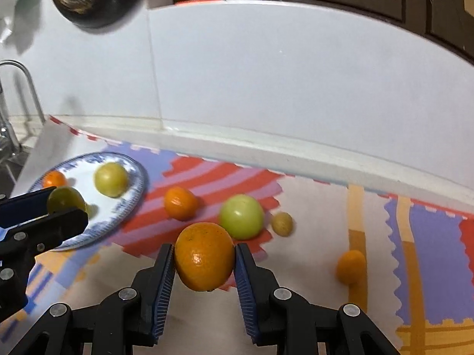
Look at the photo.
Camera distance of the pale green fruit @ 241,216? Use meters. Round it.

0.24

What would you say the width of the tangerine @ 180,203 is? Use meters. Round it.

0.04

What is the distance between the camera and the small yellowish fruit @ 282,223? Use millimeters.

249

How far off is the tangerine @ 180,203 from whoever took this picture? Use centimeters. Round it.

27

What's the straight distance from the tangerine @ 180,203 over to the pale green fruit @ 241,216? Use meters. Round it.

0.07

